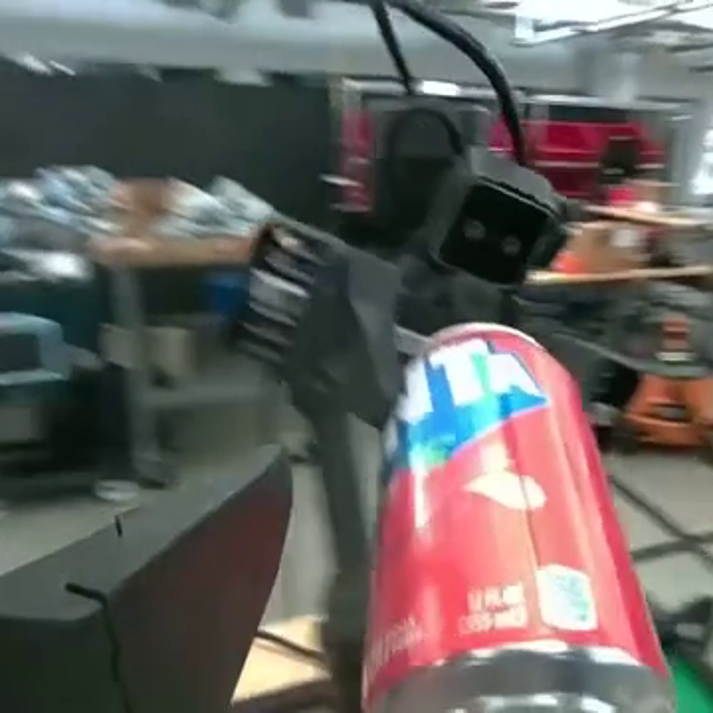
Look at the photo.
1. Move the jaws to point at the red can: how far each way? Measure in cm.
right: 0.2, then down: 2.7
